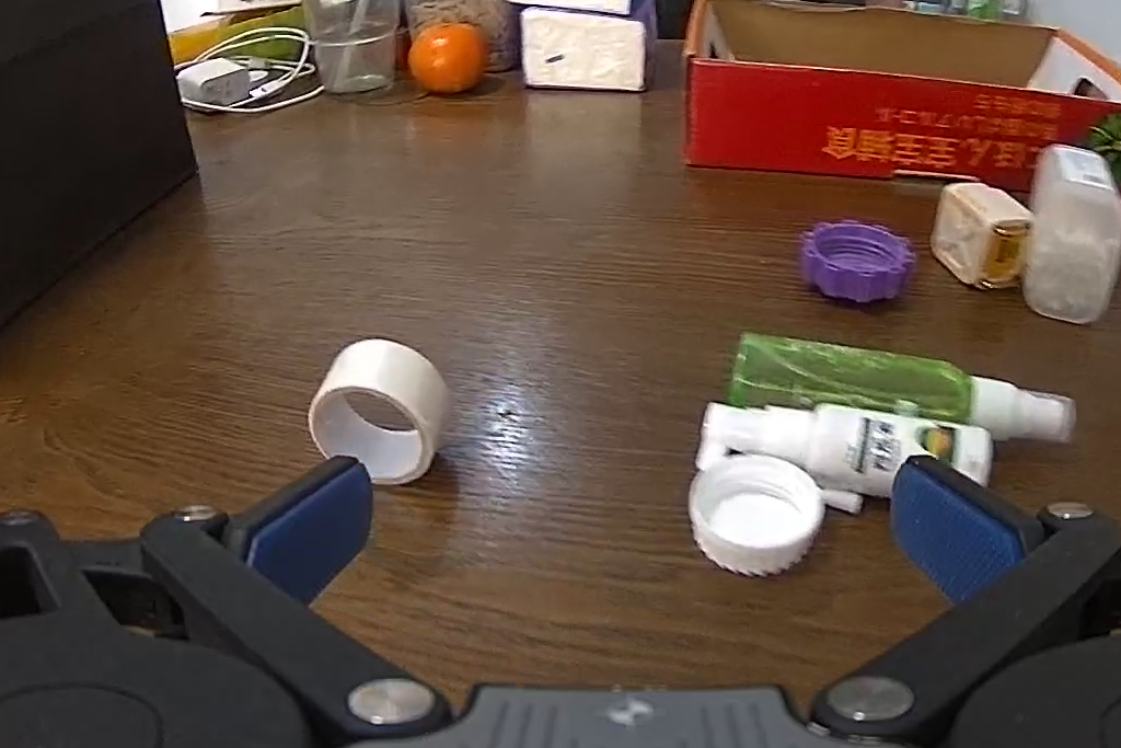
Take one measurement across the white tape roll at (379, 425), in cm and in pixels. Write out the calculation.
Real span ≈ 4.5 cm
Edge pixels: (322, 377), (440, 441)
Span in the image = √((440 − 322)² + (441 − 377)²) = 134 px
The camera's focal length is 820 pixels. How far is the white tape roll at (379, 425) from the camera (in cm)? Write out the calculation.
Depth = focal length × real span ÷ span in the image = 820 × 4.5 ÷ 134 = 27.5 cm
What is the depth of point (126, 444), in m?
0.280
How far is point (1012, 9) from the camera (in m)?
2.023
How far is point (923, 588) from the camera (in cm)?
23.3
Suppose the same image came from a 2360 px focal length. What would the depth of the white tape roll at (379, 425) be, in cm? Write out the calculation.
Depth = focal length × real span ÷ span in the image = 2360 × 4.5 ÷ 134 = 79.3 cm
